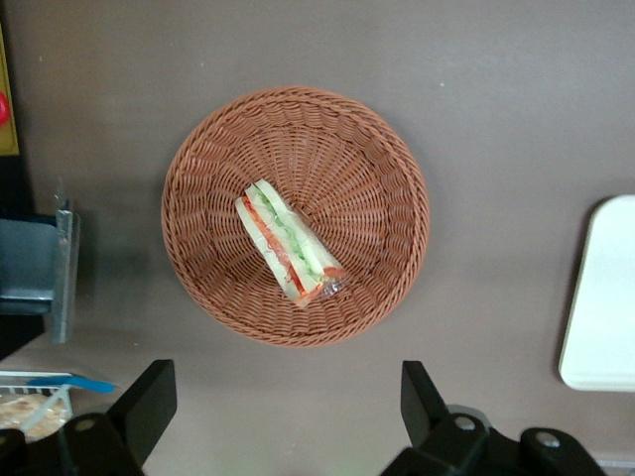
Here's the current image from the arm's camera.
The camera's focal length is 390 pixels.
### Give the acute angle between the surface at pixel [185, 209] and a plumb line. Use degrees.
28

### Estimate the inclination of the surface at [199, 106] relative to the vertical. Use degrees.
90

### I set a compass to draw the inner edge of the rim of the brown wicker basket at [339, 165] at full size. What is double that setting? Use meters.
0.273

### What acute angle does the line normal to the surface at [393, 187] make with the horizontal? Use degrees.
28

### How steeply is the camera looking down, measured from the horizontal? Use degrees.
73

